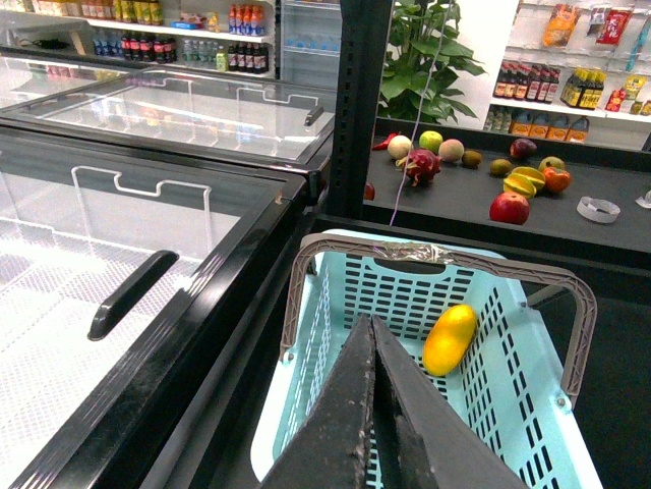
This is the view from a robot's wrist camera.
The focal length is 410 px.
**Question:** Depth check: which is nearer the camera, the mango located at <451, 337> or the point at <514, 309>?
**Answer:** The point at <514, 309>.

